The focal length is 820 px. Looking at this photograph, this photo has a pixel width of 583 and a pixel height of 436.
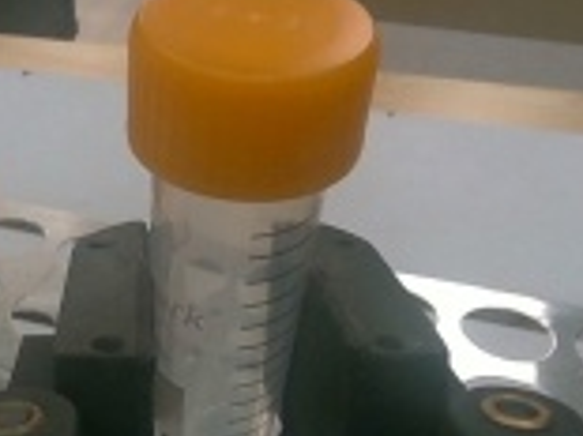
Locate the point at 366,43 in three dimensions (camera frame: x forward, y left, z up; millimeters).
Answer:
(64, -5, 13)

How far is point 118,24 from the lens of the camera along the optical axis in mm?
2477

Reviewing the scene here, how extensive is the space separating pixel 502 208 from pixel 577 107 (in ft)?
0.550

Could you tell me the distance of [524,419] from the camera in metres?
0.075

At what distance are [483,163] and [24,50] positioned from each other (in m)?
0.310

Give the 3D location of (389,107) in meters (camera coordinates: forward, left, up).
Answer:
(0.485, -0.053, 0.061)

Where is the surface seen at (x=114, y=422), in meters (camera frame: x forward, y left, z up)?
(0.074, 0.016, -0.019)

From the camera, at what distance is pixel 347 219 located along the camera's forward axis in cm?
34.8

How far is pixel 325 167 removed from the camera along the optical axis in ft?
0.217

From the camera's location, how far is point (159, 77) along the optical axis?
2.43 inches

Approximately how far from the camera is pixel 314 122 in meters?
0.063

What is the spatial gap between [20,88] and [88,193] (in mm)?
119

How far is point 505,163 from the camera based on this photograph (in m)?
0.397

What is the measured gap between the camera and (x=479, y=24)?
1536mm

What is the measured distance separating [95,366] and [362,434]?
26 mm

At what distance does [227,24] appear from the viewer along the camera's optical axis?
6.4cm
